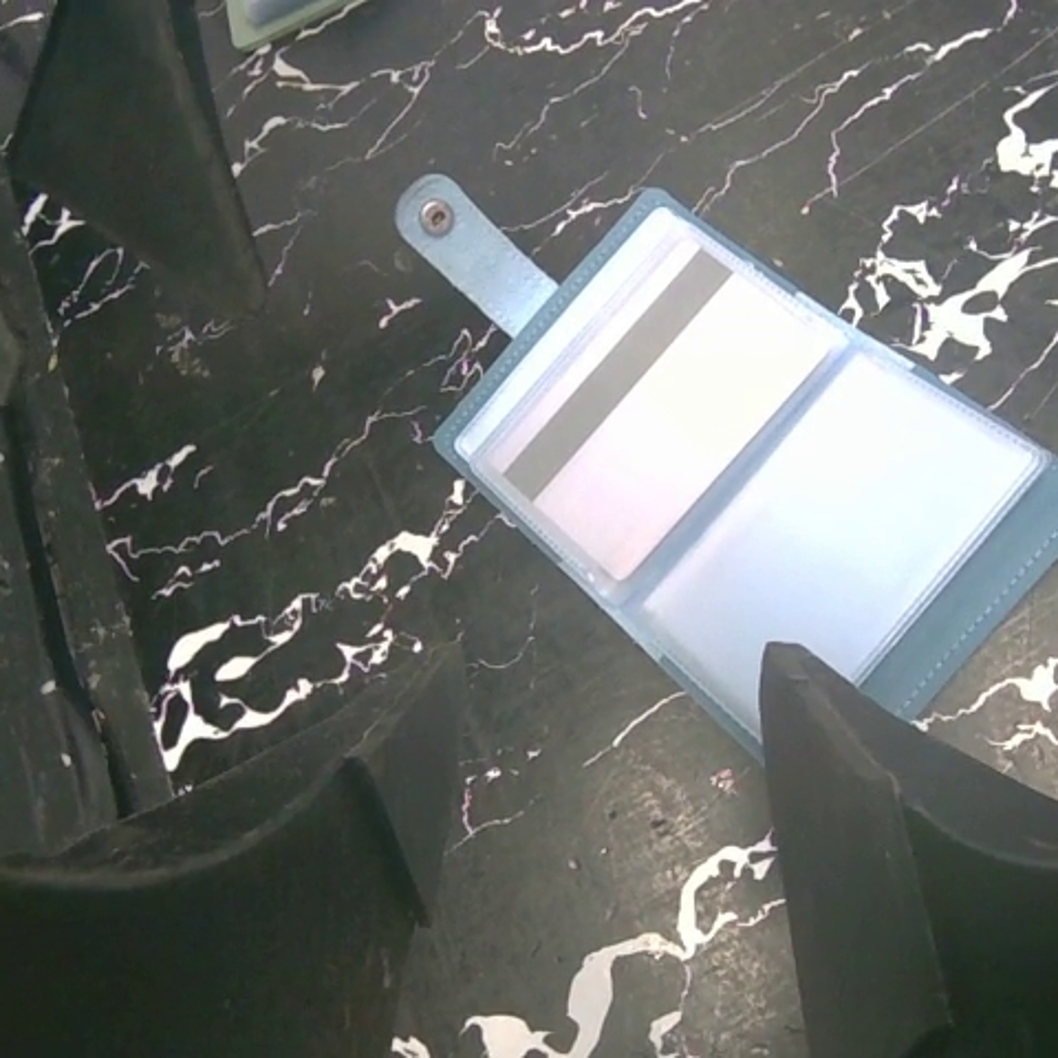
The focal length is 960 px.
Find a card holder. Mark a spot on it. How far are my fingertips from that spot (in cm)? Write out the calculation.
Where the fingertips would meet: at (611, 661), depth ≈ 14.9 cm
Card holder: at (774, 494), depth ≈ 25.1 cm
Ahead = object depth - fingertip depth = 25.1 - 14.9 = 10.2 cm
Right of the fingertips ≈ 4.2 cm
Down from the fingertips ≈ -3.1 cm
Distance = sqrt(ahead^2 + right^2 + down^2) = sqrt(10.2^2 + 4.2^2 + (-3.1)^2) = 11.5 cm
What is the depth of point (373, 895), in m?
0.09
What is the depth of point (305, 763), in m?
0.10
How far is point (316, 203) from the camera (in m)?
0.34
